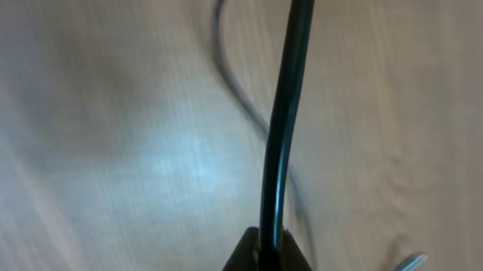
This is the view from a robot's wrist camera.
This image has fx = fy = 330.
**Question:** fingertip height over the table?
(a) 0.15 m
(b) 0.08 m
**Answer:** (a)

